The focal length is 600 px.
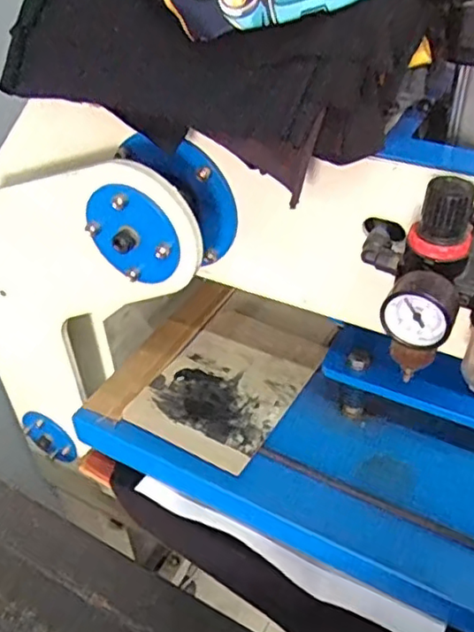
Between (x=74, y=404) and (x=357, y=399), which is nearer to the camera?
(x=357, y=399)

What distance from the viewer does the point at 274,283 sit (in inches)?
19.41

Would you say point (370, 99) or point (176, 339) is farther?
point (176, 339)

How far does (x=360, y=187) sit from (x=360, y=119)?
0.054 m

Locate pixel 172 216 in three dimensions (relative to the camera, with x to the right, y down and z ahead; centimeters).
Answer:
(-4.6, -7.1, 42.8)

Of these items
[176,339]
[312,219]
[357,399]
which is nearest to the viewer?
[312,219]

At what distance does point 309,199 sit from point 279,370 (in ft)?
0.762

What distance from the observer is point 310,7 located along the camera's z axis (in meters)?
0.336

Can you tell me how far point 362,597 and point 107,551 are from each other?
287mm

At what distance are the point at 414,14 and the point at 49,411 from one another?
58.9 centimetres

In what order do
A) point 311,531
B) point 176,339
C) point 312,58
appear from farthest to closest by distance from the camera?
point 176,339, point 311,531, point 312,58

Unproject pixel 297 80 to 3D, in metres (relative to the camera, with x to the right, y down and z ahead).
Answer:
(0.035, -0.138, 0.350)

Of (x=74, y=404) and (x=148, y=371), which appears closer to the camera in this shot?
(x=148, y=371)

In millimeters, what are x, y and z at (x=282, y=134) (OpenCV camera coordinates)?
(28, -110, 363)

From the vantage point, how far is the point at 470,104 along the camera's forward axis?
0.378 metres

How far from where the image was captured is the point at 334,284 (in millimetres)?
466

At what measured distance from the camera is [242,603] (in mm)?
597

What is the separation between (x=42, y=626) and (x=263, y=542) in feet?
0.804

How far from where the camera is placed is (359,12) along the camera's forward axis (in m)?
0.340

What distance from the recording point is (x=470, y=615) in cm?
43.7

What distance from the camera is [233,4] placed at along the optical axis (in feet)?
1.124

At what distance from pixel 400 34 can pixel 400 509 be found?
354 millimetres

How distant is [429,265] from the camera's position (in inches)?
13.81
